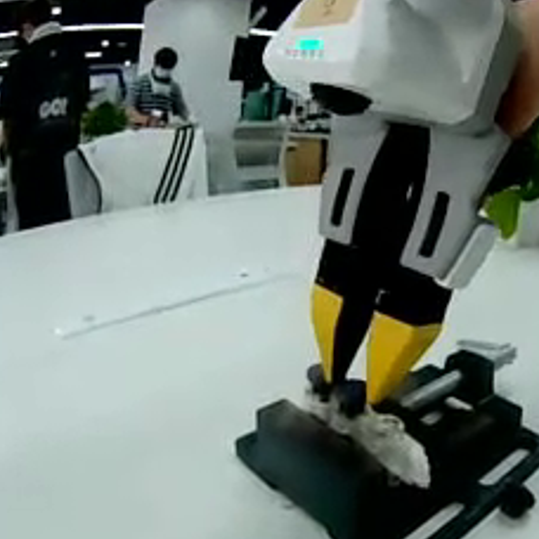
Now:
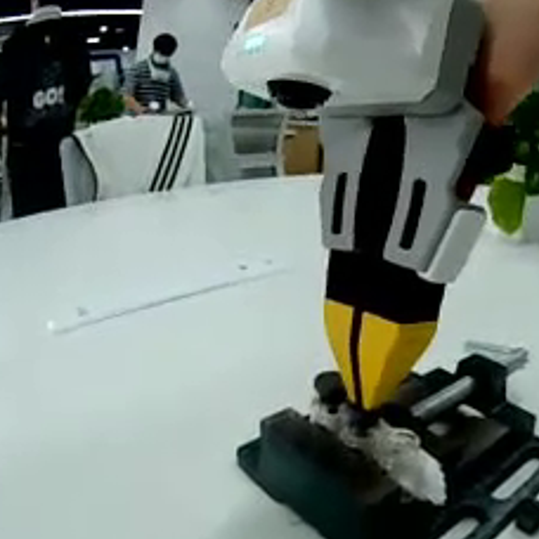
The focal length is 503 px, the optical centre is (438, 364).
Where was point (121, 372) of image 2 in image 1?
[127, 372]
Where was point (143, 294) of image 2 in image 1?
[147, 300]
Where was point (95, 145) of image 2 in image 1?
[99, 158]
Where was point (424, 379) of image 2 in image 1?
[416, 374]
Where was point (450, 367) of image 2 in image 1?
[439, 362]
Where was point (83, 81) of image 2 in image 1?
[85, 96]
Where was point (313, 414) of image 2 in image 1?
[306, 404]
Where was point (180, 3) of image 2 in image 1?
[181, 17]
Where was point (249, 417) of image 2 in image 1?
[248, 411]
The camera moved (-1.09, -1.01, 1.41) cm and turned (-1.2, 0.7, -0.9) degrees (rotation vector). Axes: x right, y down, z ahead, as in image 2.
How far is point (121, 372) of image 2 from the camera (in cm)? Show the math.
In image 1: (127, 372)
Lens distortion: too large to triangulate
Depth by eye ≈ 32.5 cm
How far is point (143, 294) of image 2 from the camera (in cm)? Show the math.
In image 1: (147, 300)
Lens distortion: too large to triangulate
Depth by eye ≈ 45.1 cm
